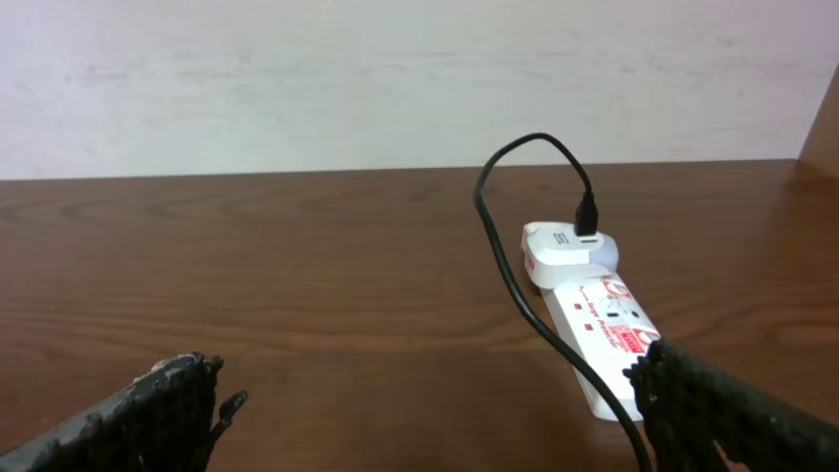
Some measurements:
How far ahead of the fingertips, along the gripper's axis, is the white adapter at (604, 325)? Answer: 175mm
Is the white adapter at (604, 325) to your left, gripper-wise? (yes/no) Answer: no
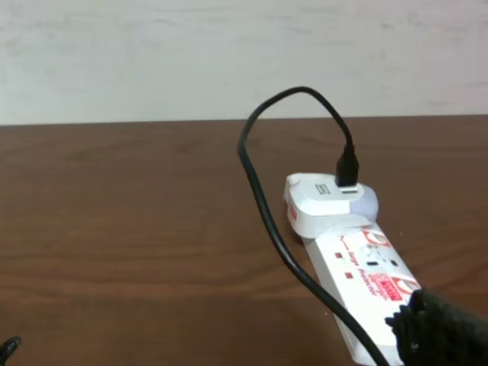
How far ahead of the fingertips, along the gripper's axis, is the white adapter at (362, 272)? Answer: 177mm
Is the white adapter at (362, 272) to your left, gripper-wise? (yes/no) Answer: no
